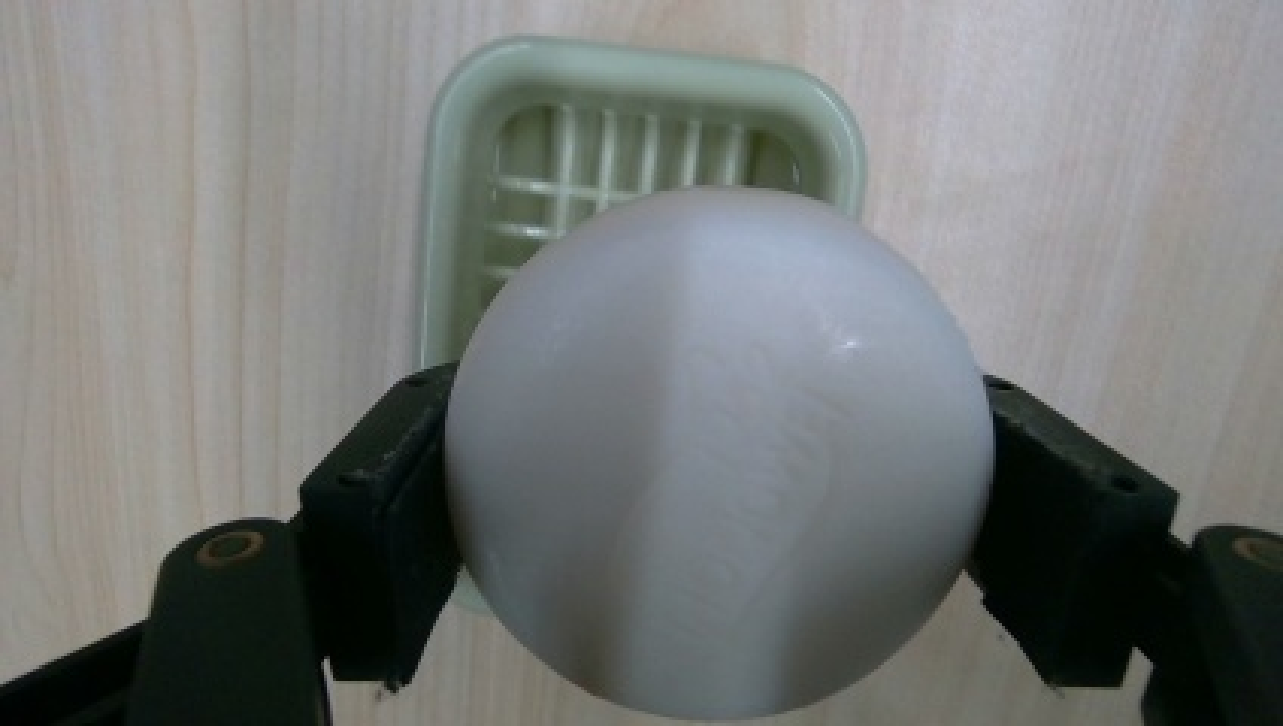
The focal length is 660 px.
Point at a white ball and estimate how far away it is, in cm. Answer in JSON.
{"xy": [718, 431], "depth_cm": 6.9}
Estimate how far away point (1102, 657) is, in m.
0.071
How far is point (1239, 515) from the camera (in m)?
0.165
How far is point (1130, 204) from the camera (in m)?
0.150
